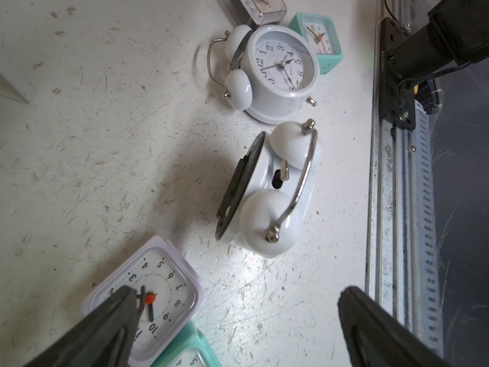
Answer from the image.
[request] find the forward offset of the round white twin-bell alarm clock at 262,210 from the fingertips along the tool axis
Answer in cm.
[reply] 3.1 centimetres.
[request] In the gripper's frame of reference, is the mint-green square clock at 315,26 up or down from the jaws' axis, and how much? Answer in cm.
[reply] Up by 12.8 centimetres.
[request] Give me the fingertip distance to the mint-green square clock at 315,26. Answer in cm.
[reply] 30.4 centimetres.
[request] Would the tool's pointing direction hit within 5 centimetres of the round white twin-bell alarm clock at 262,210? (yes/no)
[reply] Yes.
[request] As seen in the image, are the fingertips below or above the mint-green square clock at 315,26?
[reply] Below.
